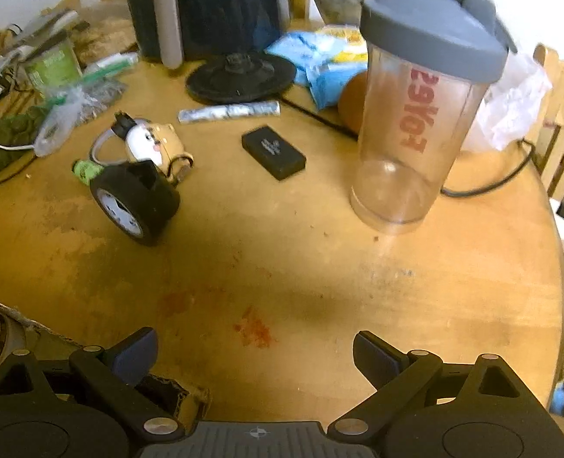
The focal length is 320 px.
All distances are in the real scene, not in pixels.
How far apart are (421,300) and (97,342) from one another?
0.25 metres

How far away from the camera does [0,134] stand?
0.32 meters

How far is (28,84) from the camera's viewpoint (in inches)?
21.32

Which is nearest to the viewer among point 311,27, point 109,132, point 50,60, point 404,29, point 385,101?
point 404,29

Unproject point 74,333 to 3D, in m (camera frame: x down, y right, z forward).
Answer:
(0.081, -0.164, 0.210)

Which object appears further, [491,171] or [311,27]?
[311,27]

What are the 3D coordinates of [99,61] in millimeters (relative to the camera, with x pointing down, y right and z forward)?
(-350, -356, 519)

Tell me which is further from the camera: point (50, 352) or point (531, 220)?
point (531, 220)

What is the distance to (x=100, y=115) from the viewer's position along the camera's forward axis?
0.40 m

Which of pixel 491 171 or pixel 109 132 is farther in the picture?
pixel 109 132

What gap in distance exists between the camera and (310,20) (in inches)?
24.21

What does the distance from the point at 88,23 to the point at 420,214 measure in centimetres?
88.0

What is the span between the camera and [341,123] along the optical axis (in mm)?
353

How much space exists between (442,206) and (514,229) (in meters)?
0.09

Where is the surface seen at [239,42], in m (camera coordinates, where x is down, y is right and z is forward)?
(-0.292, -0.060, 0.444)

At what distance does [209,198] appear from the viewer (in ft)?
0.95

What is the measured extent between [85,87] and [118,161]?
195mm

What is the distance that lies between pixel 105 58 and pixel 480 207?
0.68 meters

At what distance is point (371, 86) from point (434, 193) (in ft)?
0.31

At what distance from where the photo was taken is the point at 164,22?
0.36 metres

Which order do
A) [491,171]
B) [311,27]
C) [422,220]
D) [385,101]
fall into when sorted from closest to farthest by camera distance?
[385,101] → [422,220] → [491,171] → [311,27]

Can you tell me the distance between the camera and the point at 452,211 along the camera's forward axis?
28.0 cm

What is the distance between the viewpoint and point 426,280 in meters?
0.24
